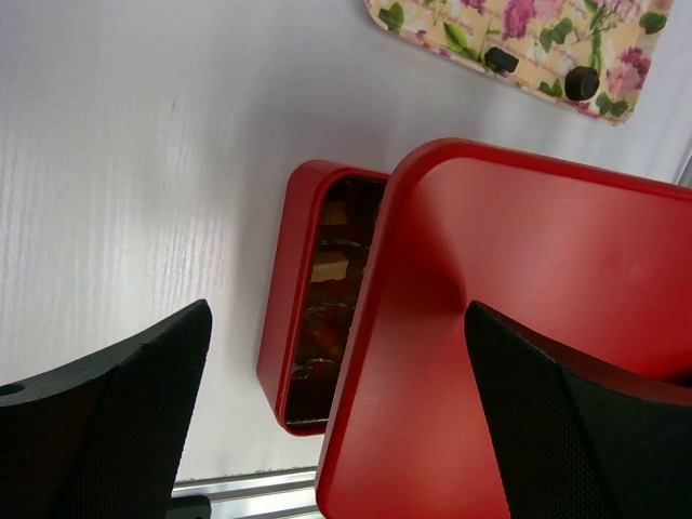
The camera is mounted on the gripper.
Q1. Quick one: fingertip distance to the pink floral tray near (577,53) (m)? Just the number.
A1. 0.353

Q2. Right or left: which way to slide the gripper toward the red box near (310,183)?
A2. left

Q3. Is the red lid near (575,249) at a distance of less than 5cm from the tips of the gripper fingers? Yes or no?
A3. no

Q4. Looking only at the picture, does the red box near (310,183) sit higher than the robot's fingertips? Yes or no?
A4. yes

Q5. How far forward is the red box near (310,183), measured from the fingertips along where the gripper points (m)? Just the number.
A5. 0.120

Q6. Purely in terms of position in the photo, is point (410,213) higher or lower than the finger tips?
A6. higher

